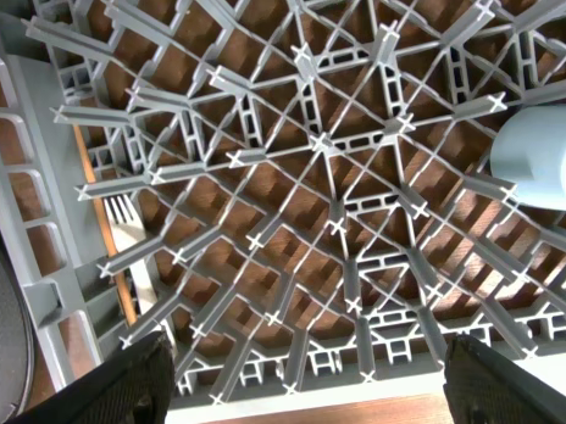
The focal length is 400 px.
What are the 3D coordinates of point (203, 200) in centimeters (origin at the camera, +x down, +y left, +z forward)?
(-1.0, 6.9, 35.1)

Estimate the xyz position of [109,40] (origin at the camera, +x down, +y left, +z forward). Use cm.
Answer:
(-13.9, 14.0, 32.8)

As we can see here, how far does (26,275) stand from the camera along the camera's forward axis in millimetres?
278

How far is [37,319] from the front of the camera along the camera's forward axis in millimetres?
285

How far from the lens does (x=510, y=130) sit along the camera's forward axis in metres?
0.271

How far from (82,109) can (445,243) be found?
29.8cm

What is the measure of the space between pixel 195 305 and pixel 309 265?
4.37 inches

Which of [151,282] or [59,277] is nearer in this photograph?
[59,277]

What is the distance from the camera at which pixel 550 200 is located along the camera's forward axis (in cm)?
23.4

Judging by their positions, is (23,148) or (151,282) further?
(151,282)

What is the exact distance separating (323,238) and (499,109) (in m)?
0.169

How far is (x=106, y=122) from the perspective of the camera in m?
0.313

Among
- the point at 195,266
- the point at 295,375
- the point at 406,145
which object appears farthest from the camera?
the point at 195,266

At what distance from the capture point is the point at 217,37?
315 mm

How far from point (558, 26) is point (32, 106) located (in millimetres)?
401

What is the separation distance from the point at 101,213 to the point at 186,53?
6.02 inches

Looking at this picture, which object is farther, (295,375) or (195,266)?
(195,266)

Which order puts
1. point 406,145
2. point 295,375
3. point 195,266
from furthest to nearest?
point 195,266 → point 406,145 → point 295,375

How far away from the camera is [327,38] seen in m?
0.306

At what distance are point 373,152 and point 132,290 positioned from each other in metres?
0.245

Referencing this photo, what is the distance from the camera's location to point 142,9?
1.070 feet

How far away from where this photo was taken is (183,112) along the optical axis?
32.9 cm

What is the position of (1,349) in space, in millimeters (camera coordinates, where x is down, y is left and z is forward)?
(136, 278, 411)
